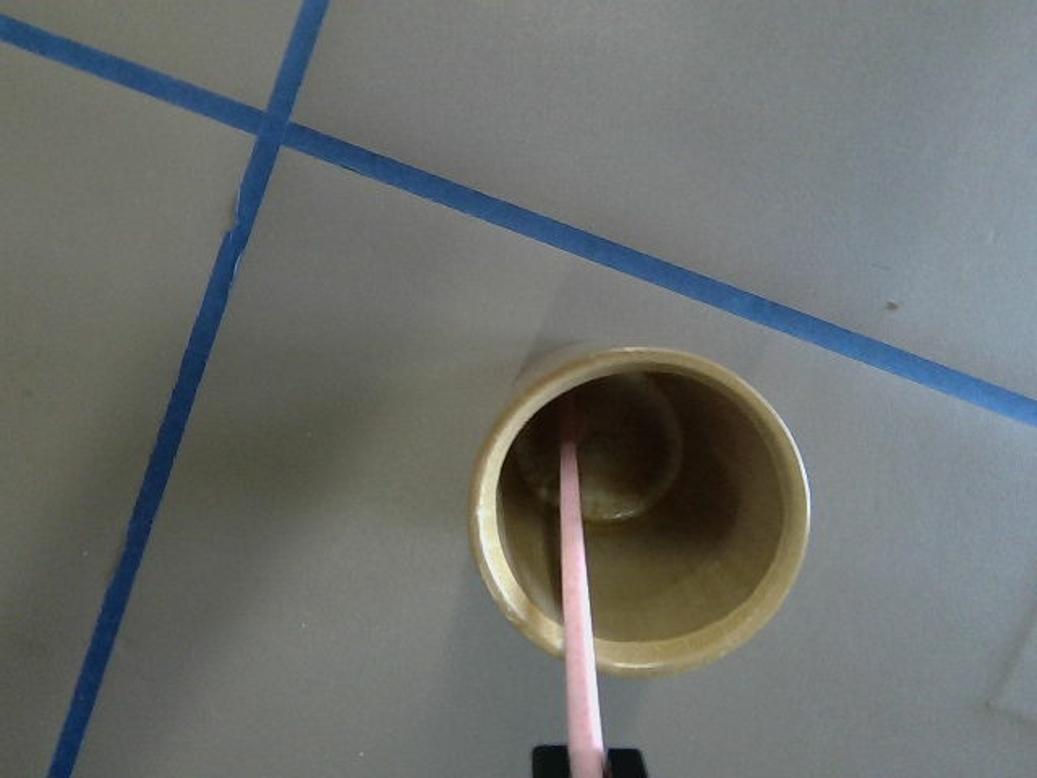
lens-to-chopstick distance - 206 mm
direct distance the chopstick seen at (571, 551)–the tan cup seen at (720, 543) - 54 mm
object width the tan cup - 90 mm
